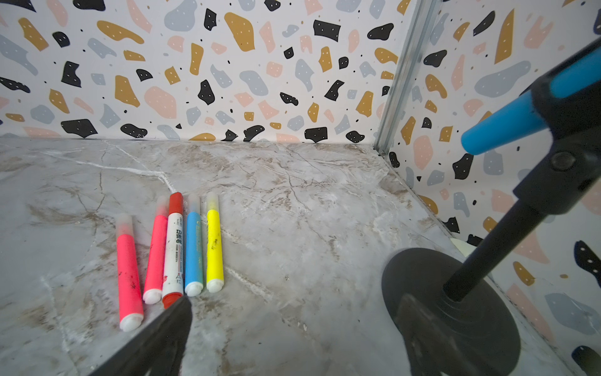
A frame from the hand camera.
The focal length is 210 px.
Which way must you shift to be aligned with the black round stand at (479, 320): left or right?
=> Right.
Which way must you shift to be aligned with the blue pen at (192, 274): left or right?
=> Left.
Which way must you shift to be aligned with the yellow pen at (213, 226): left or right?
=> Left.
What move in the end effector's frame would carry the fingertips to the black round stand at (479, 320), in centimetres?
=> Right: 16.1 centimetres, down: 9.3 centimetres and forward: 5.6 centimetres.
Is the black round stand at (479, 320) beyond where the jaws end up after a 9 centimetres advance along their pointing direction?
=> No.
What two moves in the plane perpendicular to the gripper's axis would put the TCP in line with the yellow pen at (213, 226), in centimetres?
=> Left: 9.8 centimetres and down: 6.0 centimetres.
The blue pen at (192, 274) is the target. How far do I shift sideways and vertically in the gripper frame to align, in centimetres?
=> Left: 9.9 centimetres and down: 7.0 centimetres.
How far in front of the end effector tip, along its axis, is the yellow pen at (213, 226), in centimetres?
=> 13.7 centimetres.
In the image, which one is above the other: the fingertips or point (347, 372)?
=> The fingertips.
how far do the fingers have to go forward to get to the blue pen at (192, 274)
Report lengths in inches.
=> 3.1 inches.
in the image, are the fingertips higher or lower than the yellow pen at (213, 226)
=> Lower.
